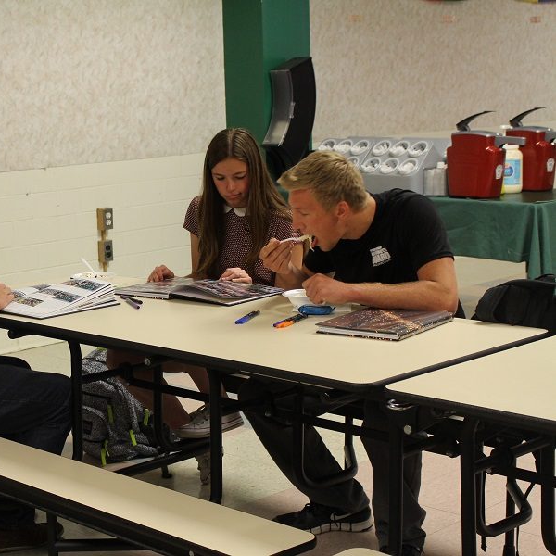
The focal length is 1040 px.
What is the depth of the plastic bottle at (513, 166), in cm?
552.7
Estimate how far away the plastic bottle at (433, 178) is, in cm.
566.4
